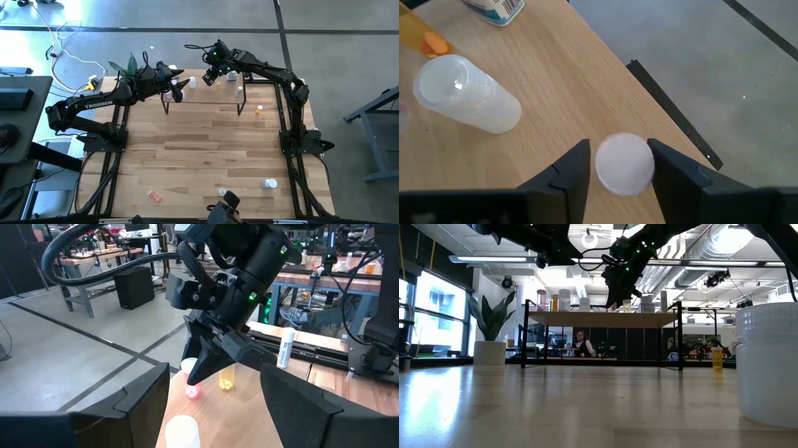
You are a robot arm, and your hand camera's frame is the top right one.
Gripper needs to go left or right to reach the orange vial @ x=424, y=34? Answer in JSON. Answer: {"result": "left"}
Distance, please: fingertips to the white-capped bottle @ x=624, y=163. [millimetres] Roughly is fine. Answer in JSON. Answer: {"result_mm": 25}
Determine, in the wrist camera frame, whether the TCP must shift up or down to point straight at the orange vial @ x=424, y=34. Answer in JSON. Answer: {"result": "up"}
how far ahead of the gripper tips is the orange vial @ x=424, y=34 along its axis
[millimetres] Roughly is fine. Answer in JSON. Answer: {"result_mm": 72}
